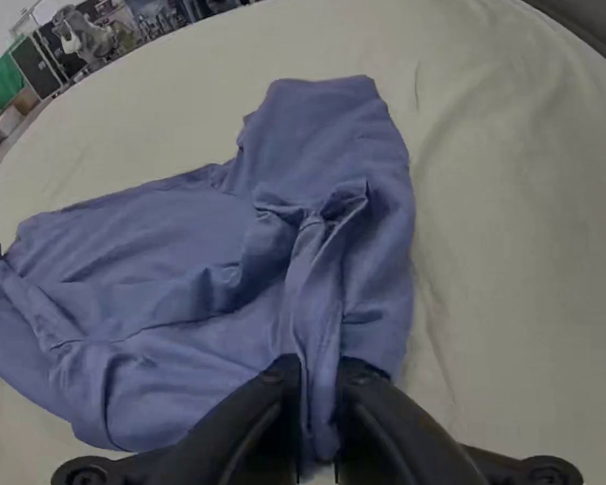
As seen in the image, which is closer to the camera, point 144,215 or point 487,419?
point 487,419

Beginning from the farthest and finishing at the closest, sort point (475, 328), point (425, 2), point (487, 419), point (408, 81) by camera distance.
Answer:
point (425, 2) > point (408, 81) > point (475, 328) > point (487, 419)

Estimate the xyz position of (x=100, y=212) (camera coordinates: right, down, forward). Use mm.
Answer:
(-209, -29, 272)

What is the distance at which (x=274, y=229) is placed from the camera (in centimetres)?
17.5

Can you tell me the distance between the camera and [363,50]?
41.5 cm

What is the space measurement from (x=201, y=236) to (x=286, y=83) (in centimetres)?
22.4

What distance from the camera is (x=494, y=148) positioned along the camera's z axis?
0.810 feet

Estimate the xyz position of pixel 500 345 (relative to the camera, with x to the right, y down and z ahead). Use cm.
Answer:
(12.3, 6.6, 16.1)

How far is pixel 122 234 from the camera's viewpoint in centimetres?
23.1

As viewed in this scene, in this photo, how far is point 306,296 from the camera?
5.47 inches

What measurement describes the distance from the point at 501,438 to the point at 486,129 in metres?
0.275

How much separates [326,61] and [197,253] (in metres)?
0.375

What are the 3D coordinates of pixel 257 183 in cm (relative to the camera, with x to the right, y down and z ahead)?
(-4.1, -5.2, 26.6)

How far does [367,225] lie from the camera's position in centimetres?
16.7

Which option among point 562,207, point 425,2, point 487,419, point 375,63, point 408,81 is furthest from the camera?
point 425,2

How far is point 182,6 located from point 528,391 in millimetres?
3874

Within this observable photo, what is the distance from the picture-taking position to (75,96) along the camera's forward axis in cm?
91.0

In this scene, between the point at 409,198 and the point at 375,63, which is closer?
the point at 409,198

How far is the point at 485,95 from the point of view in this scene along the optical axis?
0.957 feet

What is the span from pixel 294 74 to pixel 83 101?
0.833 metres

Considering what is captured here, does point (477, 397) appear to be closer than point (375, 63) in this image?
Yes

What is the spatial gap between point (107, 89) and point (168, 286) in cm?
90.0

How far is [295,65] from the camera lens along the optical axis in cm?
43.6
